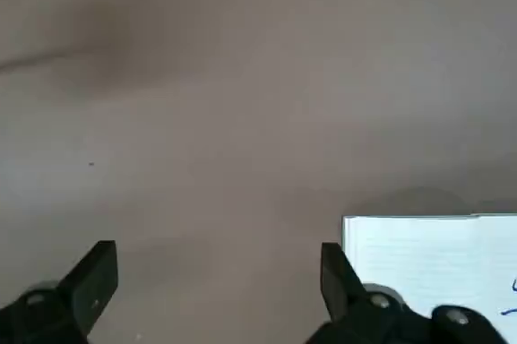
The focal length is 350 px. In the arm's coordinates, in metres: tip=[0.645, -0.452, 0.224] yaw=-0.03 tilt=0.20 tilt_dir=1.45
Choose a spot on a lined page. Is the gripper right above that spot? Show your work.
Lined page: pixel (427, 258)
Going straight down, the gripper lands at: (231, 194)
Error right in the image ~ 0.208 m
Error up in the image ~ -0.068 m
Image right, in the arm's axes = (cos(yaw), sin(yaw)) = (cos(-0.03), sin(-0.03)) = (1.000, -0.030)
Image up, in the arm's axes = (-sin(yaw), cos(yaw)) = (0.030, 1.000)
Move = error right * image right + error up * image up = 0.208 * (1.000, -0.030) + (-0.068) * (0.030, 1.000) = (0.206, -0.074) m
Target = tip + move = (0.645, -0.452) + (0.206, -0.074) = (0.851, -0.526) m
Distance to move = sqrt(0.206**2 + (-0.074)**2) = 0.219 m
Lined up (within 0.02 m)? 0.219 >= 0.02, so no
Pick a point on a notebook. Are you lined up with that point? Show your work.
Notebook: pixel (455, 259)
Going straight down, the gripper lands at: (231, 194)
Error right in the image ~ 0.237 m
Error up in the image ~ -0.069 m
Image right, in the arm's axes = (cos(yaw), sin(yaw)) = (cos(-0.03), sin(-0.03)) = (1.000, -0.030)
Image up, in the arm's axes = (-sin(yaw), cos(yaw)) = (0.030, 1.000)
Move = error right * image right + error up * image up = 0.237 * (1.000, -0.030) + (-0.069) * (0.030, 1.000) = (0.235, -0.076) m
Target = tip + move = (0.645, -0.452) + (0.235, -0.076) = (0.880, -0.528) m
Distance to move = sqrt(0.235**2 + (-0.076)**2) = 0.247 m
Lined up (within 0.02 m)? 0.247 >= 0.02, so no
